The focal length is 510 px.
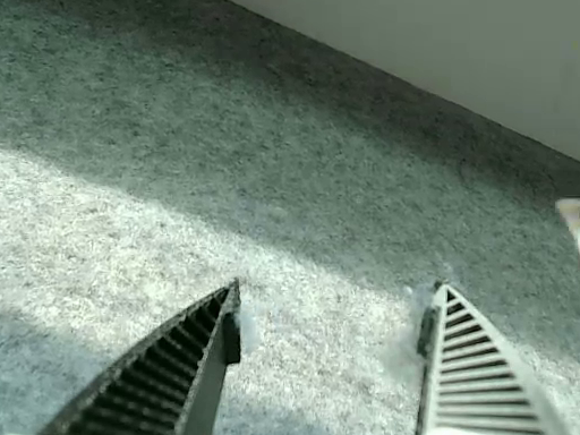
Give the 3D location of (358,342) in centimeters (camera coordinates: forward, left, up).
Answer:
(24.2, -3.2, -5.9)

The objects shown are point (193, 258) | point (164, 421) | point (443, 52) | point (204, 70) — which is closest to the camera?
point (164, 421)

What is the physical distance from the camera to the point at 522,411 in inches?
3.41

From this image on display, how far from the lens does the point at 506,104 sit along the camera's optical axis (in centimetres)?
44.8

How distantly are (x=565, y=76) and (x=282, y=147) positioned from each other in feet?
0.86

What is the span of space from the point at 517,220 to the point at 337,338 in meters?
0.20

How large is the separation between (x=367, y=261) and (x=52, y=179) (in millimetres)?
164

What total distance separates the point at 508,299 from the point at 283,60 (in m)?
0.23

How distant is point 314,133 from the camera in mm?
339

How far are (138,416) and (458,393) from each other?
56 millimetres

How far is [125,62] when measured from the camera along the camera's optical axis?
30.8 centimetres

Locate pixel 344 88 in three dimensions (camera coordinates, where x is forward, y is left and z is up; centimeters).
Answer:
(39.3, -4.2, 9.8)

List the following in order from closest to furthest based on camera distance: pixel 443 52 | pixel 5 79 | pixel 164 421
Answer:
pixel 164 421, pixel 5 79, pixel 443 52

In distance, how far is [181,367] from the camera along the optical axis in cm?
10.0

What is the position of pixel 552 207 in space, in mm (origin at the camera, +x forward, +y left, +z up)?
(400, -200, 7)

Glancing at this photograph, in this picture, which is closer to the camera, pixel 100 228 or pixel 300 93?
pixel 100 228

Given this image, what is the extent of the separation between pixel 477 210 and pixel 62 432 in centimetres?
32.6

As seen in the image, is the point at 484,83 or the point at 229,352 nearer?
the point at 229,352

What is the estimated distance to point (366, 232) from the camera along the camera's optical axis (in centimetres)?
29.5

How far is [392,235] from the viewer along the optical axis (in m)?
0.30

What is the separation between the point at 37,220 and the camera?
21.5cm

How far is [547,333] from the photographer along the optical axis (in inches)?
11.87

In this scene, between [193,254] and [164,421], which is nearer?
[164,421]
